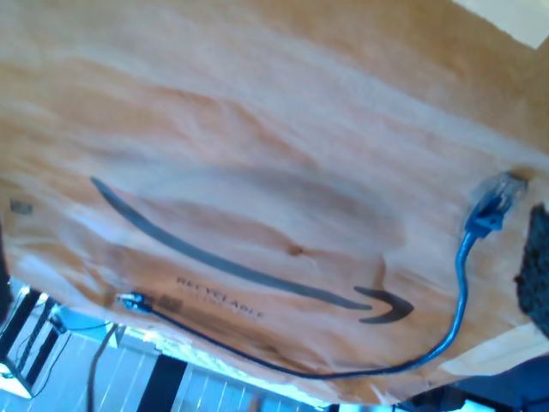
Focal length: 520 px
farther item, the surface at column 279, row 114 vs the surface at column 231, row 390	the surface at column 231, row 390
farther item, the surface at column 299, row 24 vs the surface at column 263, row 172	the surface at column 263, row 172
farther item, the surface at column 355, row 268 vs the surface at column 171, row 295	the surface at column 171, row 295
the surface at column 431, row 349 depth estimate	0.46 meters
